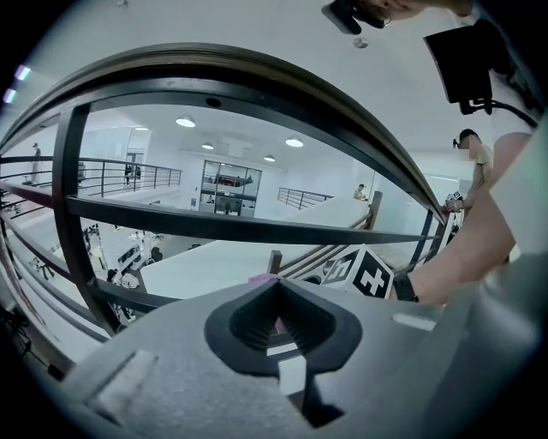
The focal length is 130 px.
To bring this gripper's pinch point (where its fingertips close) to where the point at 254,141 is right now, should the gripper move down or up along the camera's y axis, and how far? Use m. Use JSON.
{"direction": "up", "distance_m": 3.728}

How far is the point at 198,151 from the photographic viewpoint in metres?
5.722

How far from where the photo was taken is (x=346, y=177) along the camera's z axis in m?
3.390

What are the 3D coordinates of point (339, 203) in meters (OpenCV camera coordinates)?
(1.103, -0.206, 2.102)

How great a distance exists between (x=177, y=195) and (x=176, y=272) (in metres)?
6.385

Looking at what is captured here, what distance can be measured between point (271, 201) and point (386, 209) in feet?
19.962

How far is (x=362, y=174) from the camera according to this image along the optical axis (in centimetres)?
378.0

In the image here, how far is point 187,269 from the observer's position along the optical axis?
1601 millimetres

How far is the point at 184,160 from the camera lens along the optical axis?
5.873 m

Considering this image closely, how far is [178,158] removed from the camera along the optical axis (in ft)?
18.746

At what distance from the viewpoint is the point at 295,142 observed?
334.6 centimetres

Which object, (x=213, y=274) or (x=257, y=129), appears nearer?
(x=213, y=274)

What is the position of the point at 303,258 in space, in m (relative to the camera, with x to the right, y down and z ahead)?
(0.462, 0.715, 2.062)

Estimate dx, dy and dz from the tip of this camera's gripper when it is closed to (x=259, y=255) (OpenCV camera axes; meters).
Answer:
(-0.261, 0.559, 1.787)

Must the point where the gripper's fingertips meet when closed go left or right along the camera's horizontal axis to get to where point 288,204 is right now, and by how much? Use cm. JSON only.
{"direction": "right", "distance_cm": 66.7}

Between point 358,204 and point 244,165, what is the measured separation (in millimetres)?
6596

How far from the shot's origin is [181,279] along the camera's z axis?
1591mm

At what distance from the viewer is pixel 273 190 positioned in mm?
7952

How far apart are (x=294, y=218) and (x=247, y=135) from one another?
5.443 metres

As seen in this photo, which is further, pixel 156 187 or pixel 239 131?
pixel 239 131

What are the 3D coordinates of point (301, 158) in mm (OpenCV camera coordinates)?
(1225, -2695, 5726)

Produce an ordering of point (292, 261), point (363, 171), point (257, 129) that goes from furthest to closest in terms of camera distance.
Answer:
point (257, 129) > point (363, 171) > point (292, 261)

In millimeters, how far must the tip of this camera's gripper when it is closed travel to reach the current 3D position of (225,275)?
2048

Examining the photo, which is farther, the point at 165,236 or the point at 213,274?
the point at 165,236

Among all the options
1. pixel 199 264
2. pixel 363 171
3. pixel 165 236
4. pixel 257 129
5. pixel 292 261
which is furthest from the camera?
pixel 165 236

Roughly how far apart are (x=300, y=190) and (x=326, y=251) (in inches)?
147.01

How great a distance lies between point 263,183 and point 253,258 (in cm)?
640.7
